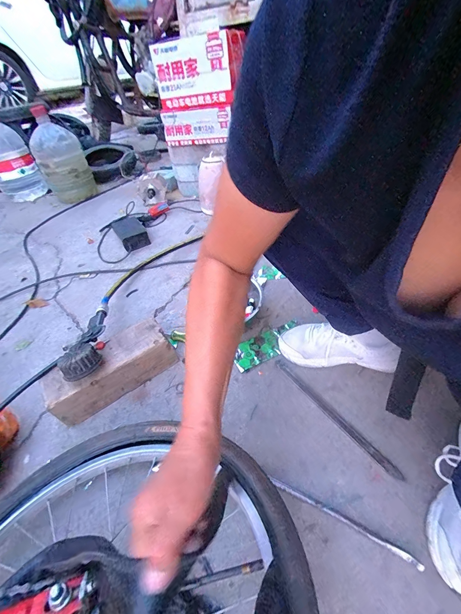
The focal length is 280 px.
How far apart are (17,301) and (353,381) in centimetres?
96.9

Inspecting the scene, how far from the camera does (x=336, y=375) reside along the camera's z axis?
0.583 metres

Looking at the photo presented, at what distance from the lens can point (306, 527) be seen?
0.416 meters

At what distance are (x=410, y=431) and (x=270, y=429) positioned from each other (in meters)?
0.241

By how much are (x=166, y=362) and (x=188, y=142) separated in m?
1.012

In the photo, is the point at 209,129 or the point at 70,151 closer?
the point at 209,129

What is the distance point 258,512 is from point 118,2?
2501 millimetres

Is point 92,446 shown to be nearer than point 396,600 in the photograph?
No

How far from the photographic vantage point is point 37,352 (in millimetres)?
707

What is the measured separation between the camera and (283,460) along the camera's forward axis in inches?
19.01

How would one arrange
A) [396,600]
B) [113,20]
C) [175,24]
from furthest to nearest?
[113,20] → [175,24] → [396,600]

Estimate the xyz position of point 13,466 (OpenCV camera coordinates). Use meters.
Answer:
(-0.396, 0.291, 0.512)

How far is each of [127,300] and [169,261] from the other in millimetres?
212

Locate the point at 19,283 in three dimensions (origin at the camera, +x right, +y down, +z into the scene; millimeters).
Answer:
(-694, -77, 924)

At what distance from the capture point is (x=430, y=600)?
1.145 ft

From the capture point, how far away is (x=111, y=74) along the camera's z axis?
1988mm

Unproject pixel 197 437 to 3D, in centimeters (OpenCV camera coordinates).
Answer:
(-3.1, 12.5, 26.9)

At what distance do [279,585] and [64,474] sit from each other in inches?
14.09

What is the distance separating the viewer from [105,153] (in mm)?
1788

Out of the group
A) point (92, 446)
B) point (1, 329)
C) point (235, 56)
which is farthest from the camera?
point (235, 56)

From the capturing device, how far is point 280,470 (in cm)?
47.1

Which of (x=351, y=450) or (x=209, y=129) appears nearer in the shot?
(x=351, y=450)

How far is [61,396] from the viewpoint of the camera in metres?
0.513
